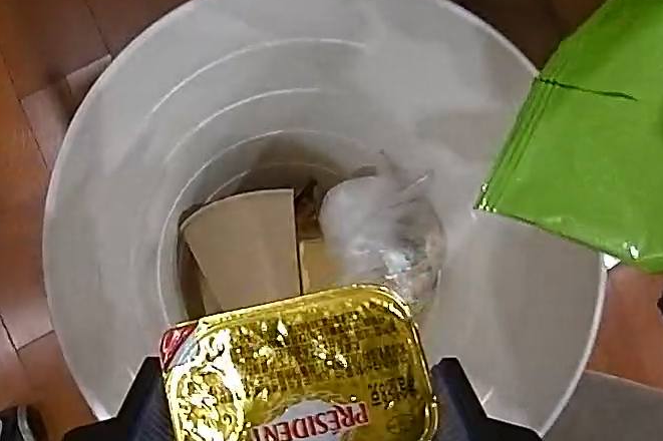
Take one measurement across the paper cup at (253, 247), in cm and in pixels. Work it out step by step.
True size ≈ 7.7 cm
Opposite edges: (194, 259), (298, 239)
Apparent size = √((298 - 194)² + (259 - 239)²) = 106 px
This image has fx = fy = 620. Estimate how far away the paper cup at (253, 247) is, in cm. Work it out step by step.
Distance from the camera = focal length · true size / apparent size = 620 · 7.7 / 106 = 45.0 cm
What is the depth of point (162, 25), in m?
0.28
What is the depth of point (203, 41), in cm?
30.8
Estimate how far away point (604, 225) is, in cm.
11.5
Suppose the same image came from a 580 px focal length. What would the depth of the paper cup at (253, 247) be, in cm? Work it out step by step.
Distance from the camera = focal length · true size / apparent size = 580 · 7.7 / 106 = 42.1 cm
